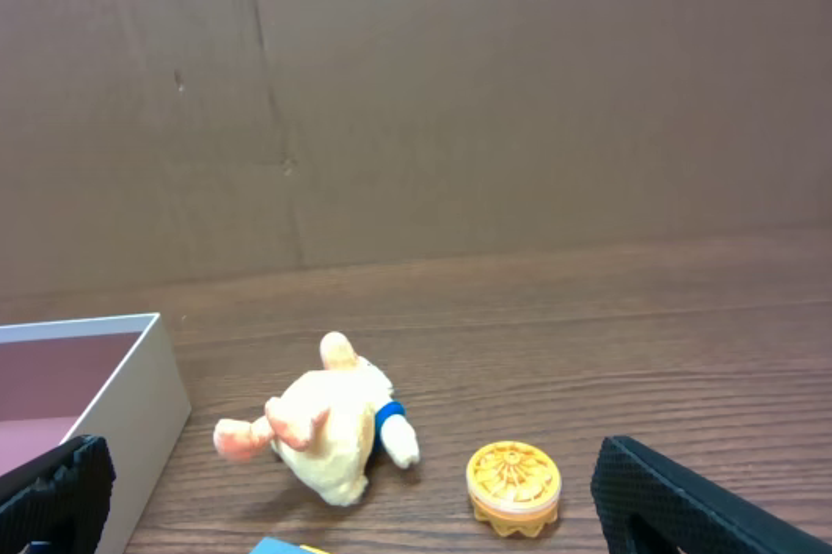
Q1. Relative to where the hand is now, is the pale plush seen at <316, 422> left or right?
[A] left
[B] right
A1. [A]

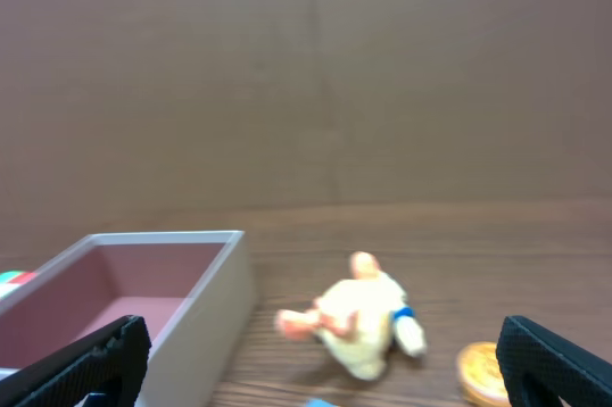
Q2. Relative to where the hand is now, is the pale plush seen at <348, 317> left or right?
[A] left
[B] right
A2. [B]

